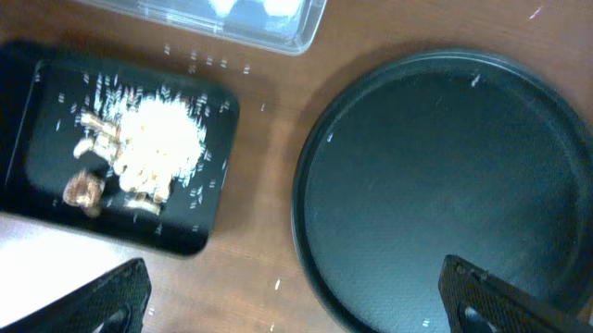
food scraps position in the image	<139, 152>
